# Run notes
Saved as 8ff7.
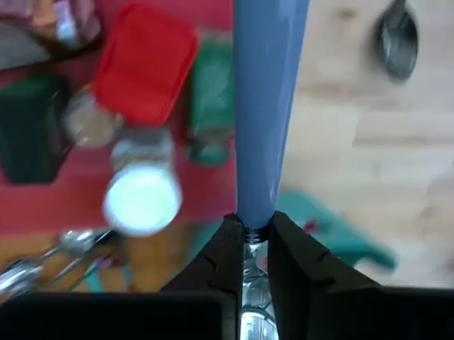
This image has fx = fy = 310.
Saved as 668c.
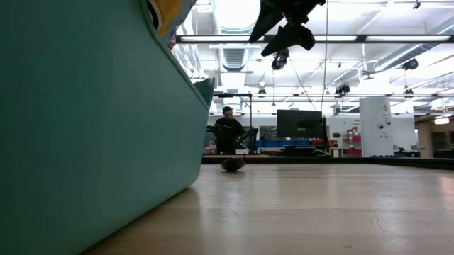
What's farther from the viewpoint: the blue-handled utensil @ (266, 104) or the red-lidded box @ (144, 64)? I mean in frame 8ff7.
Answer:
Depth comparison of the blue-handled utensil @ (266, 104) and the red-lidded box @ (144, 64): the farther is the red-lidded box.
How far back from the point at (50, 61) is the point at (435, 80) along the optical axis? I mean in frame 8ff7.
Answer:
Relative to the point at (50, 61), the point at (435, 80) is further back by 0.105 m.
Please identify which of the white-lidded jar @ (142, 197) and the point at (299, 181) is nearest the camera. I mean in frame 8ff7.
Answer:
Of the white-lidded jar @ (142, 197) and the point at (299, 181), the one in front from the camera's view is the white-lidded jar @ (142, 197).
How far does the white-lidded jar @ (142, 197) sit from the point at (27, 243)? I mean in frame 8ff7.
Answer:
The 3D distance between the point at (27, 243) and the white-lidded jar @ (142, 197) comes to 0.193 m.
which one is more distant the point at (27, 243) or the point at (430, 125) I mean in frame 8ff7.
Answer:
Between the point at (27, 243) and the point at (430, 125), the one lying at greater depth is the point at (430, 125).
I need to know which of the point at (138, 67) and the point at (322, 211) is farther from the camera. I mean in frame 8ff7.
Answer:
Comparing how far the point at (138, 67) and the point at (322, 211) are from the camera, the farther is the point at (322, 211).
